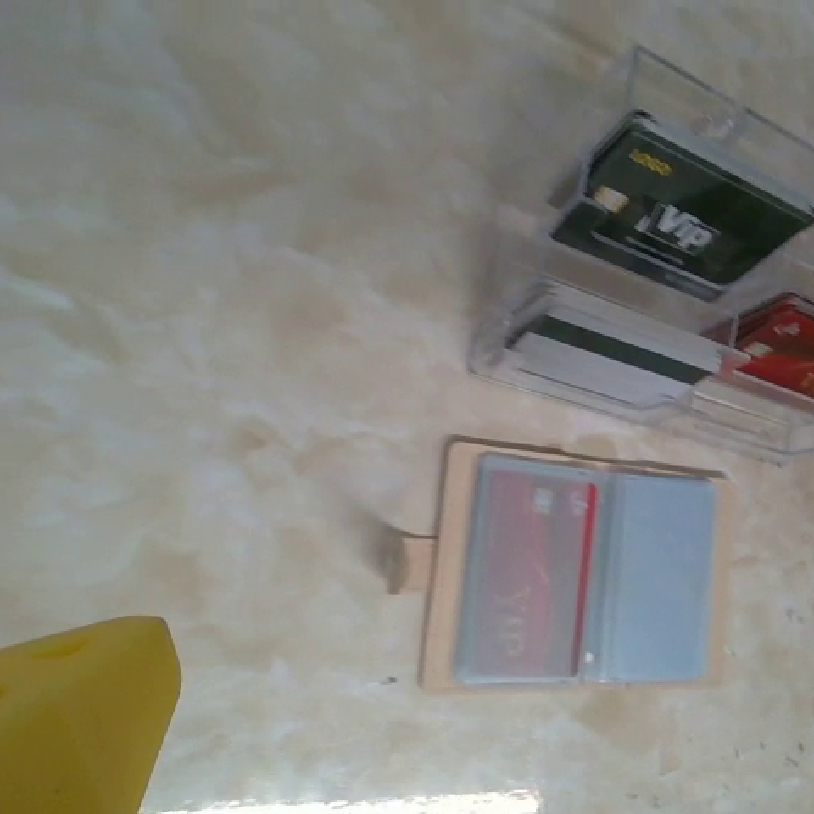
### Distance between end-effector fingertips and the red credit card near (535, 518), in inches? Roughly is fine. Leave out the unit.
8

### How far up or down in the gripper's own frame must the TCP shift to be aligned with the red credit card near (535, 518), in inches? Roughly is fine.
down by 4

